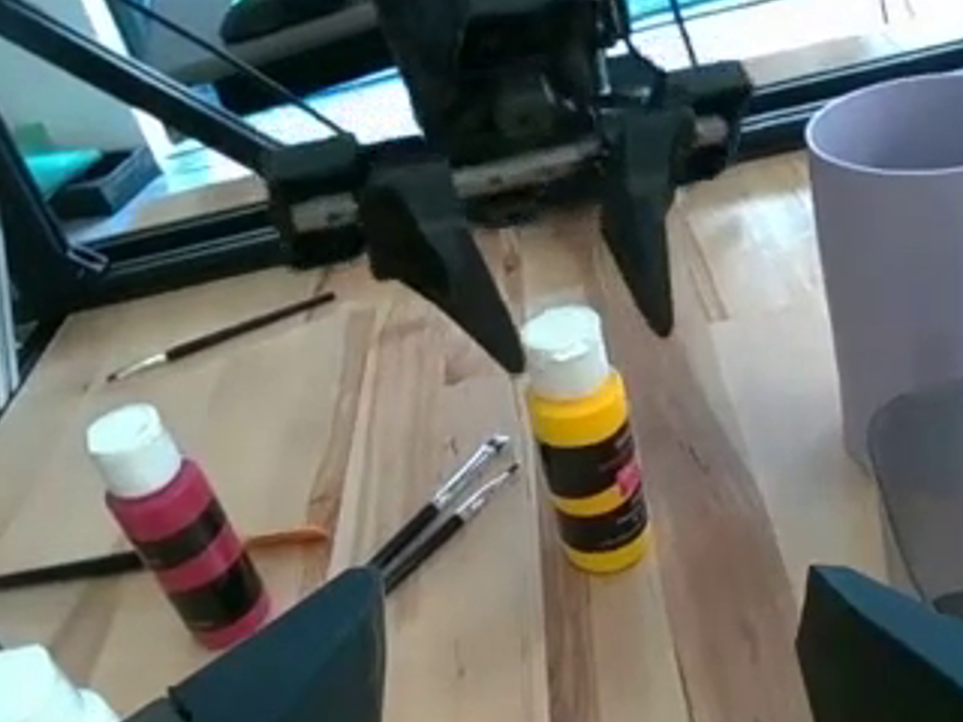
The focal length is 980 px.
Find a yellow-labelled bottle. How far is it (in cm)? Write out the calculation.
Pixel: (579, 401)
Opposite edges: (539, 448), (630, 430)
Apparent size = √((630 − 539)² + (448 − 430)²) = 93 px
Actual size ≈ 3.1 cm
Depth = focal length × actual size / apparent size = 980 × 3.1 / 93 = 32.7 cm
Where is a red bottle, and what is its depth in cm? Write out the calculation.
Pixel: (167, 506)
Opposite edges: (135, 548), (217, 503)
Apparent size = √((217 − 135)² + (548 − 503)²) = 94 px
Actual size ≈ 3.2 cm
Depth = focal length × actual size / apparent size = 980 × 3.2 / 94 = 33.4 cm
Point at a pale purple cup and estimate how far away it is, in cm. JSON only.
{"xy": [934, 218], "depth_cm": 28.4}
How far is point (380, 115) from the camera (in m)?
0.834
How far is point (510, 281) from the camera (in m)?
0.549
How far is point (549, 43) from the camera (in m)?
0.339
